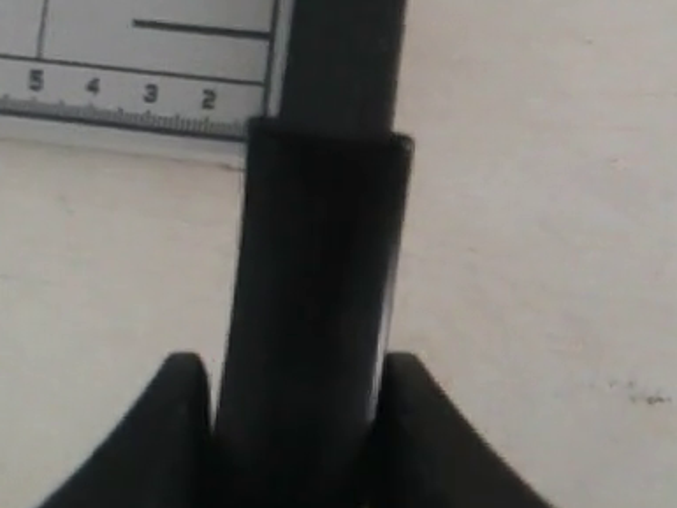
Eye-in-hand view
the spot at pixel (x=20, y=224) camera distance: 0.18m
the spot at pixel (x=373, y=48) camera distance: 0.10m
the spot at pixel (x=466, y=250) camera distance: 0.18m
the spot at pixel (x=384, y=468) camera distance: 0.10m
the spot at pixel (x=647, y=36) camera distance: 0.17m
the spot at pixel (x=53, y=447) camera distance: 0.18m
